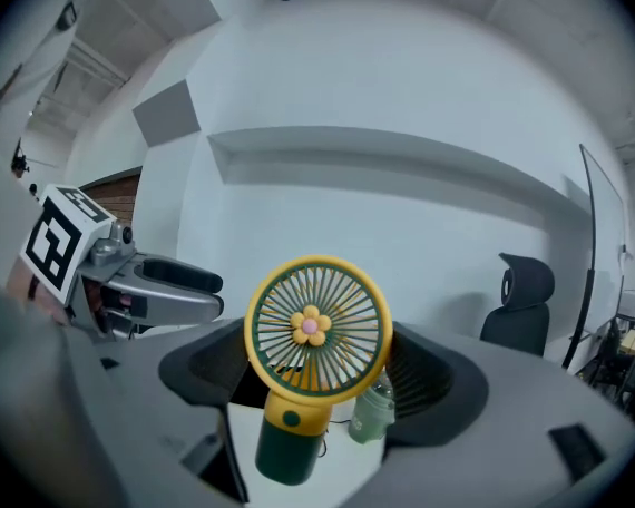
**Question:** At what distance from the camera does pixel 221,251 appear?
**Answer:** Approximately 67.5 centimetres

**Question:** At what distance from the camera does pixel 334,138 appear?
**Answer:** Approximately 49.1 centimetres

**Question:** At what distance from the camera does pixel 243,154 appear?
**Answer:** Approximately 63.6 centimetres

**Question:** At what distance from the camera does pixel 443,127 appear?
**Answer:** Approximately 37.3 centimetres

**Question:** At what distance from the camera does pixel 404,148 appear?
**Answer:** Approximately 47.1 centimetres

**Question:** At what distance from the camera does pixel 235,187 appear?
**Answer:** Approximately 65.1 centimetres

